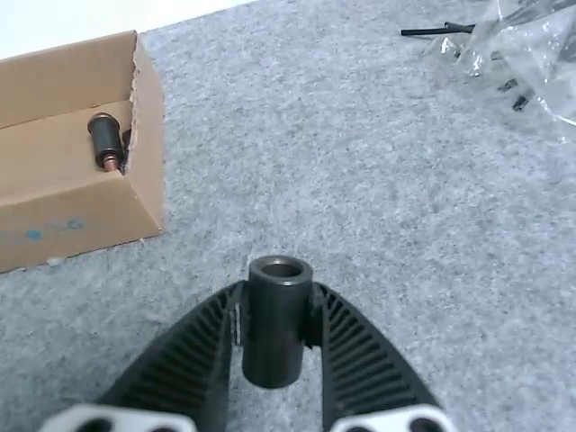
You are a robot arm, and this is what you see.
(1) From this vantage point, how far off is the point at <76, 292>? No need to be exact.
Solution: 0.22 meters.
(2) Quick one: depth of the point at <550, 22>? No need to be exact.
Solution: 0.27 meters.
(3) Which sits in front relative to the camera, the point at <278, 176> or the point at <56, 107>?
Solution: The point at <278, 176>.
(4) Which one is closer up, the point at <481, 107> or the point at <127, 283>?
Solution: The point at <127, 283>.
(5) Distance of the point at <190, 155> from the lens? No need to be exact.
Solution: 0.28 meters.
